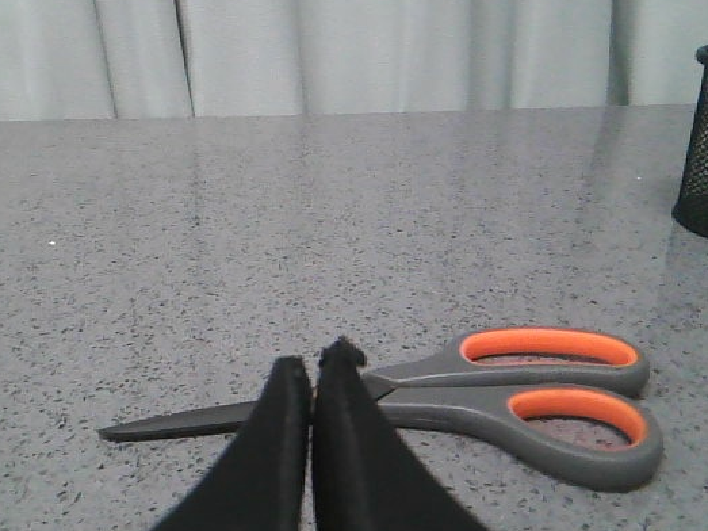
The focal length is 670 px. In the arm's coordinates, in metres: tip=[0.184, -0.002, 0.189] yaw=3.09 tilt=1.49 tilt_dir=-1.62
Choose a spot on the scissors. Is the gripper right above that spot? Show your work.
Scissors: pixel (517, 396)
Spot straight below the gripper: below the picture
Gap right in the picture ≈ 0.071 m
Gap up in the picture ≈ 0.096 m
Picture right, in the arm's axes = (cos(yaw), sin(yaw)) = (cos(3.09), sin(3.09)) = (-0.999, 0.052)
Picture up, in the arm's axes = (-sin(yaw), cos(yaw)) = (-0.052, -0.999)
Move = gap right * picture right + gap up * picture up = 0.071 * (-0.999, 0.052) + 0.096 * (-0.052, -0.999) = (-0.076, -0.092) m
Target = tip + move = (0.184, -0.002) + (-0.076, -0.092) = (0.108, -0.094) m
Distance to move = sqrt((-0.076)^2 + (-0.092)^2) = 0.119 m
Lined up (within 0.02 m)? 0.119 >= 0.02, so no
